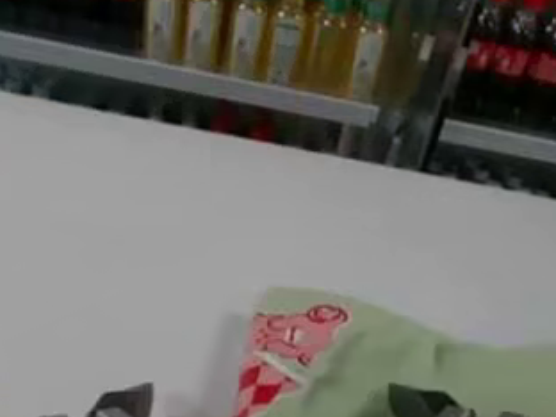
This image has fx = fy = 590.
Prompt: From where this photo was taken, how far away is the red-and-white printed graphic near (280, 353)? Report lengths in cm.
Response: 27.9 centimetres

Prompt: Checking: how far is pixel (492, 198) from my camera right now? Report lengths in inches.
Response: 21.9 inches

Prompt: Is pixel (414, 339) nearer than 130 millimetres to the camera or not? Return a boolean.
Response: false

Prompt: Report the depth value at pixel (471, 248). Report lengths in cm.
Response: 45.2 centimetres

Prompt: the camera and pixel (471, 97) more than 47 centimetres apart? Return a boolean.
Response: true

